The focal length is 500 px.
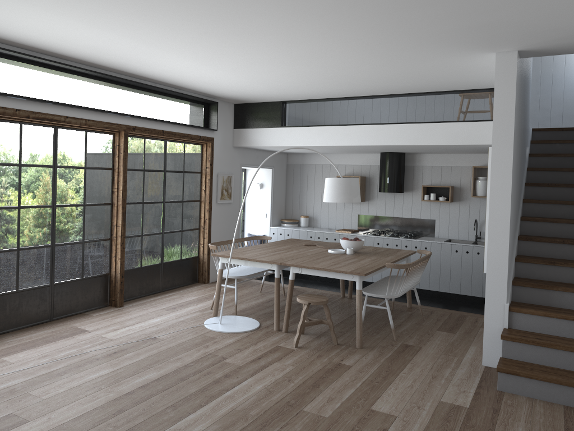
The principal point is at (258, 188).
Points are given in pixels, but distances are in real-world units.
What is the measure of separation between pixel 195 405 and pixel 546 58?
7.08 meters

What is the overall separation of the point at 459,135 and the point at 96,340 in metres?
4.89

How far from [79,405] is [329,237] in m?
5.76

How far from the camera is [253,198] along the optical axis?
9.47 metres

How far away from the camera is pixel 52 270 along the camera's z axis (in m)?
5.44

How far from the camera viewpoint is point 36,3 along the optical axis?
3.54m

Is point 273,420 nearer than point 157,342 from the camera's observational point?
Yes

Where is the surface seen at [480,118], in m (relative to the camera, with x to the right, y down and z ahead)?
(2.80, -0.89, 6.24)

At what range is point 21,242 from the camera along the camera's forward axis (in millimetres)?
5109

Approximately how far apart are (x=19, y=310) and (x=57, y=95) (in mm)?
2303

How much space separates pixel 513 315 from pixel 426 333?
1.21 meters

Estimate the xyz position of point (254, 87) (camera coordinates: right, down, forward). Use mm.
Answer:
(-53, -1342, 6548)

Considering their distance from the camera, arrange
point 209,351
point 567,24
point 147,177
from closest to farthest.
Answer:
point 567,24 < point 209,351 < point 147,177

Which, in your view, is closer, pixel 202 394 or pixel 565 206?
pixel 202 394

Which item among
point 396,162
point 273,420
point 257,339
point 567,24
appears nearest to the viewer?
point 273,420

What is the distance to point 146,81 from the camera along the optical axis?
20.8 feet

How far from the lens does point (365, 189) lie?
8896 millimetres

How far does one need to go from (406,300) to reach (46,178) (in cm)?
535

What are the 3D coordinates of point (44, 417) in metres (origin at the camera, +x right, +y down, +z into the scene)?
(-1.43, 1.53, 3.32)

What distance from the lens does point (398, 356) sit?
185 inches

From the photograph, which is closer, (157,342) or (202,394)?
(202,394)

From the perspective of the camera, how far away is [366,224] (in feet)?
29.1

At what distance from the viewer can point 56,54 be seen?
5077mm
